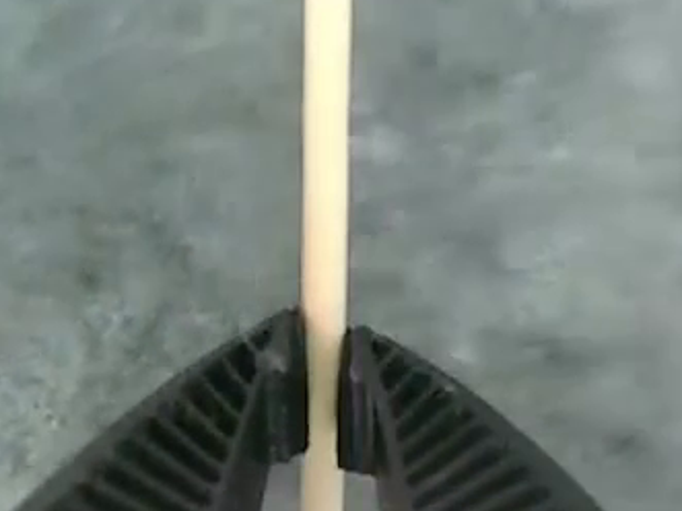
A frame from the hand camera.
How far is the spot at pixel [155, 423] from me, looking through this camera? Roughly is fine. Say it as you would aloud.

eleven centimetres

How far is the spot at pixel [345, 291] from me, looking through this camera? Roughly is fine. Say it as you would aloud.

thirteen centimetres

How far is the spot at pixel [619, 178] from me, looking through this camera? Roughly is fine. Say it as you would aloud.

thirteen centimetres

